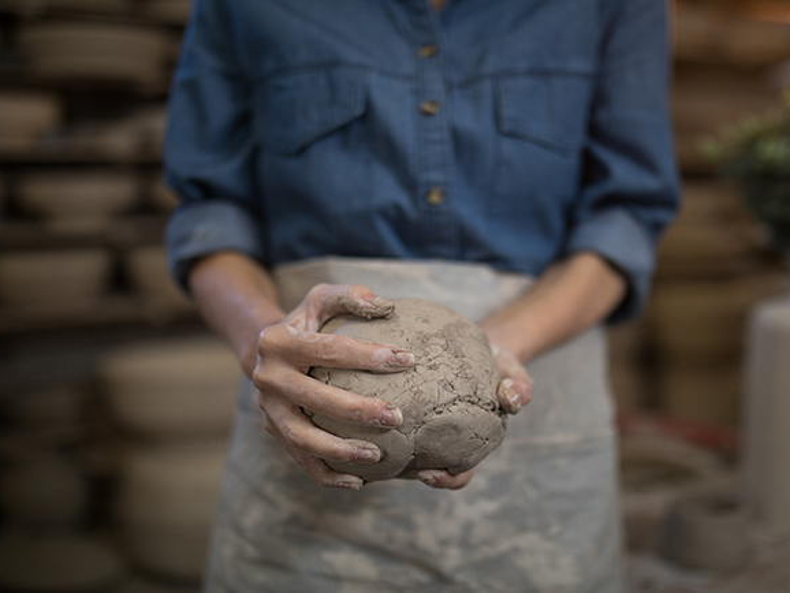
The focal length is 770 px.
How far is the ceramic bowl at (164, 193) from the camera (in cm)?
247.7
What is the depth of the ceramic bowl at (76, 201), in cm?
235.7
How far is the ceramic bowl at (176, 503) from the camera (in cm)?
200.2
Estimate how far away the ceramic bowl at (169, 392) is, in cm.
203.9
